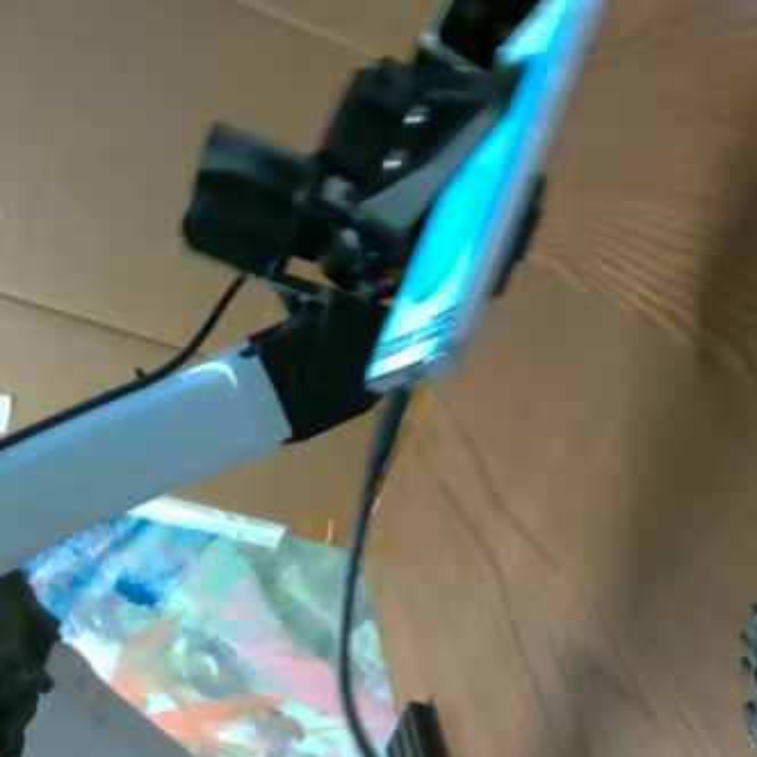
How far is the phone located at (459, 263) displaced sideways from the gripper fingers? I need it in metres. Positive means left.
-0.028

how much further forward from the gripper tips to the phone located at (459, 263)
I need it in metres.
0.138

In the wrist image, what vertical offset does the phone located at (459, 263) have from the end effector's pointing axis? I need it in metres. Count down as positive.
-0.021

